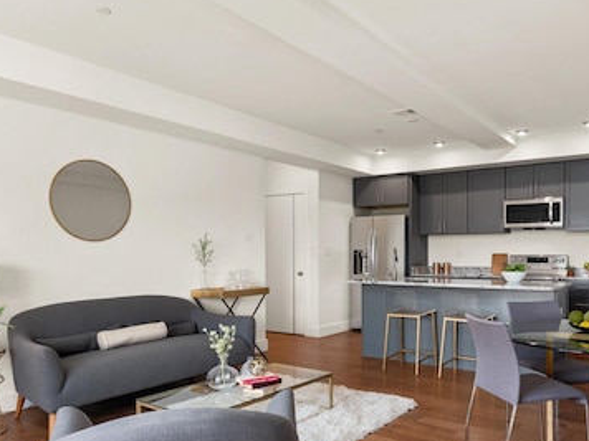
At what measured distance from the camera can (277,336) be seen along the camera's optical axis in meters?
7.51

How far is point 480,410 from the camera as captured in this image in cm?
364

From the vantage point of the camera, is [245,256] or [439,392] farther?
[245,256]

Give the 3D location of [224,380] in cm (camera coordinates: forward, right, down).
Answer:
(336, -46, 107)

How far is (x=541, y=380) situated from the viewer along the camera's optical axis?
2798 mm

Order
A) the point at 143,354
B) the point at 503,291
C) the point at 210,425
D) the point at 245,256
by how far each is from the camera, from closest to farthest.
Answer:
the point at 210,425 < the point at 143,354 < the point at 503,291 < the point at 245,256

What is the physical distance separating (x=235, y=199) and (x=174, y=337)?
201cm

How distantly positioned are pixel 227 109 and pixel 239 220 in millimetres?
1360

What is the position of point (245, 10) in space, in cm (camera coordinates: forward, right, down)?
(294, -25, -114)

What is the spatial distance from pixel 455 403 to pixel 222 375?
1.89 meters

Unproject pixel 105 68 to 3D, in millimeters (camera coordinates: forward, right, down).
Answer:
(4398, -1481, -1198)

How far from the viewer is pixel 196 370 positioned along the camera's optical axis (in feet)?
14.0

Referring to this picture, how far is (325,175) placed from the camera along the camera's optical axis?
24.7ft

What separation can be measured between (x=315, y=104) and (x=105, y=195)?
215 centimetres

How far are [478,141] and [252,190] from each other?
278 centimetres

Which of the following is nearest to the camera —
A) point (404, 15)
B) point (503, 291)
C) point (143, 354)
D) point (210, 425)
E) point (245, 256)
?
point (210, 425)

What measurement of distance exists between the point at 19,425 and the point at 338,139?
453 cm

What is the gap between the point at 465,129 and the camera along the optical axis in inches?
210

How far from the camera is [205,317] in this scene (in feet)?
16.4

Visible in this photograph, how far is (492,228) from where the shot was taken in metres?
6.73

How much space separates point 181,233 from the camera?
553cm

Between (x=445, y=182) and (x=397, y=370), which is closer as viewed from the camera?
(x=397, y=370)

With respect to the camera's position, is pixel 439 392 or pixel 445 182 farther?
pixel 445 182
